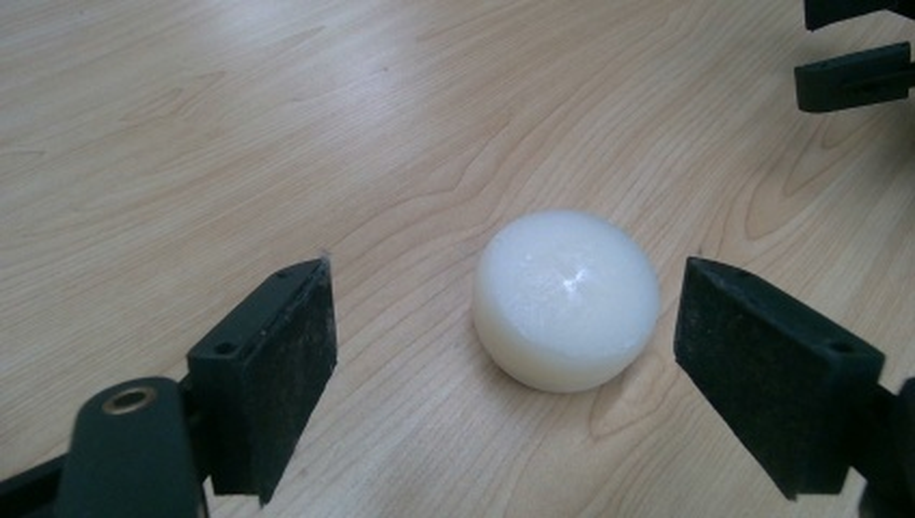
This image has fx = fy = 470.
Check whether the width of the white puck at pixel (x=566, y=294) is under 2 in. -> No.
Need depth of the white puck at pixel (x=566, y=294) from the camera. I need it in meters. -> The white puck at pixel (x=566, y=294) sits about 0.156 m away.
